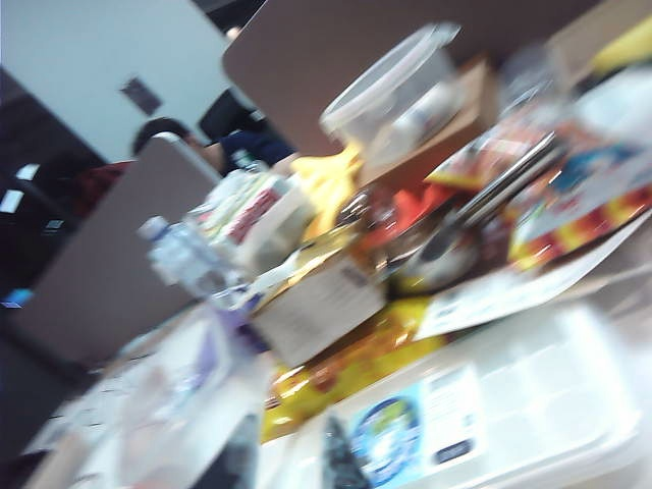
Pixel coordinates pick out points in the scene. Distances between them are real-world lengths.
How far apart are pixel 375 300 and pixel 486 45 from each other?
461 millimetres

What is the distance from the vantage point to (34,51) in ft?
8.605

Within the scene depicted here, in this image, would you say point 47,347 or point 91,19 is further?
point 91,19

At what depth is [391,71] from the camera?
1.521 feet

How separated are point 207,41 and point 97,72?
26.01 inches

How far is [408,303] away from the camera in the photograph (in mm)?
374

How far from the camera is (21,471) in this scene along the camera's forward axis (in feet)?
1.026

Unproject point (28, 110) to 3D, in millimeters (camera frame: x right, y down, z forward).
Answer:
(-1852, -807, 2831)

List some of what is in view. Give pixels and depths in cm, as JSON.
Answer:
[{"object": "ice tray", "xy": [489, 408], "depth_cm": 25.6}]

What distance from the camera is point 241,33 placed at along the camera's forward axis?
738 mm

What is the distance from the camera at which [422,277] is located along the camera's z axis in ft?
1.208

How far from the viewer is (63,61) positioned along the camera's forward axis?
2653mm

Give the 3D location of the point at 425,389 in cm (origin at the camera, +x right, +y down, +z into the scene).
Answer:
(6.1, 9.6, 30.3)

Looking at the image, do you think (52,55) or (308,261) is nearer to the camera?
(308,261)

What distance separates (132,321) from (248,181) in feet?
3.166

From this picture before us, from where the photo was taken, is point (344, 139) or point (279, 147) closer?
point (344, 139)

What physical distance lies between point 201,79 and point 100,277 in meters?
1.820

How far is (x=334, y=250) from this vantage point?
350mm
